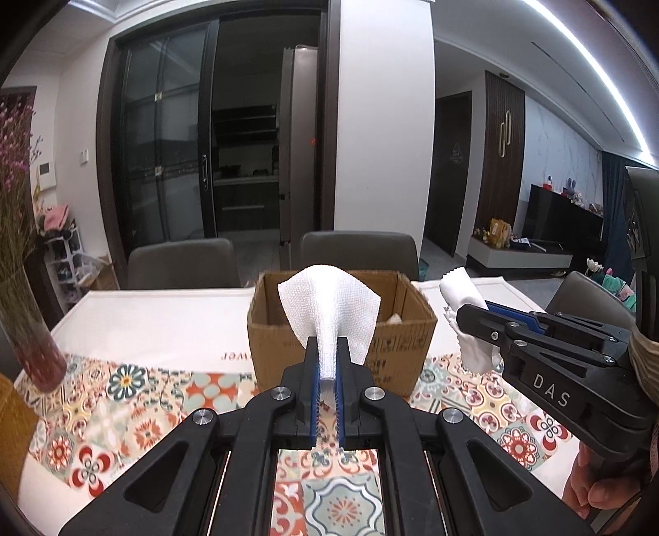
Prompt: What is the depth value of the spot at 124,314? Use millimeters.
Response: 503 mm.

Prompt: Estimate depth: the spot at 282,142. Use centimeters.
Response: 141.5 cm.

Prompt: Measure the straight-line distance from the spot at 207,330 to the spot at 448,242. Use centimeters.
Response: 312.3 cm.

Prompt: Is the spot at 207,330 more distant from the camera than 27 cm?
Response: Yes.

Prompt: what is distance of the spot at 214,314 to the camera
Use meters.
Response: 0.543 m.

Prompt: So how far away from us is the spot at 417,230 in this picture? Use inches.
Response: 60.0 in.

